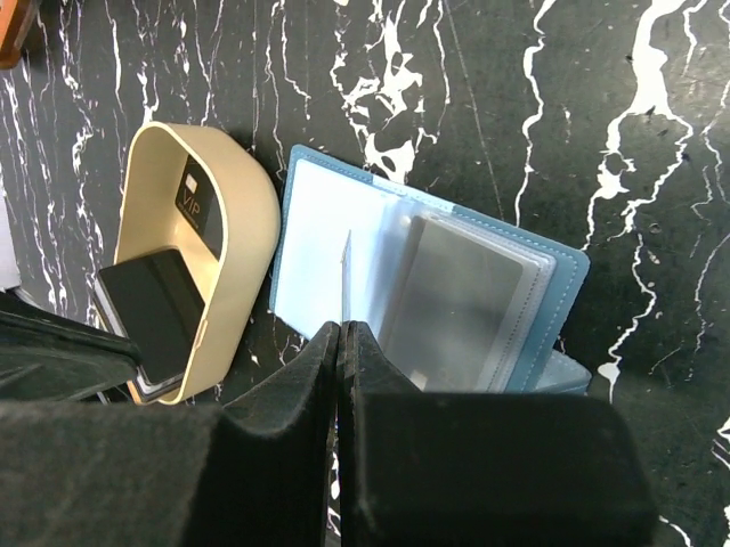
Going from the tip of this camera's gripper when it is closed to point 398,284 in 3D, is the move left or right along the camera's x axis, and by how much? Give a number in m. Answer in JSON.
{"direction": "right", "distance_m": 0.023}

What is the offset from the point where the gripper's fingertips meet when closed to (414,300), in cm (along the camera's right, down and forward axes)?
(3.0, -0.7, 5.4)

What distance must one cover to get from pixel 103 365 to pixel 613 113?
22.0 cm

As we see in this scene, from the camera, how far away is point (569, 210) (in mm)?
164

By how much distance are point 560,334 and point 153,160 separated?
0.25 metres

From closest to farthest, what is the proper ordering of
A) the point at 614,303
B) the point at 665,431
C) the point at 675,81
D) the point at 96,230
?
1. the point at 665,431
2. the point at 675,81
3. the point at 614,303
4. the point at 96,230

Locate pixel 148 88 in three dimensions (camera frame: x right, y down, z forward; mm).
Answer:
(-155, -135, 317)

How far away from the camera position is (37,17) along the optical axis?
15.97 inches

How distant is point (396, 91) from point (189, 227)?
0.18m

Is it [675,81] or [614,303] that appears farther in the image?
[614,303]

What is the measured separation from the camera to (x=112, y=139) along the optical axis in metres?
0.37

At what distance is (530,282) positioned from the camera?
16.9 centimetres

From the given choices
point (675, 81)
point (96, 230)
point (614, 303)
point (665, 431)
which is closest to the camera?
point (665, 431)

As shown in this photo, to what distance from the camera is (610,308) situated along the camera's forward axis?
16.3 centimetres

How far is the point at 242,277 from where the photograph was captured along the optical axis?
0.823 ft

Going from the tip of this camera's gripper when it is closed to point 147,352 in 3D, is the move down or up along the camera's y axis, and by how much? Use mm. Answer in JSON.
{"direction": "down", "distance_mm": 33}

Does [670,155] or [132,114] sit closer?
[670,155]

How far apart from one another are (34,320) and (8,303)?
0.01 m

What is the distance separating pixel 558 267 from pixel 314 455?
4.89 inches

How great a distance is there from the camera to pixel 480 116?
6.98 inches

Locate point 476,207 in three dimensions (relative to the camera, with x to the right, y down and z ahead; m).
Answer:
(0.046, -0.029, 0.187)

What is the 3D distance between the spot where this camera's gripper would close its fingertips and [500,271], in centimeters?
6.9

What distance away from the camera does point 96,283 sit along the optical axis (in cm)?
30.3

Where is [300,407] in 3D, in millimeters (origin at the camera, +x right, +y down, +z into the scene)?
(-11, 22, 76)

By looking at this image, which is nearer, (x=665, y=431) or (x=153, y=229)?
(x=665, y=431)

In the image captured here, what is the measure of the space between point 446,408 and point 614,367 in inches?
6.31

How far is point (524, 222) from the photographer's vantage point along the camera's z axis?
176mm
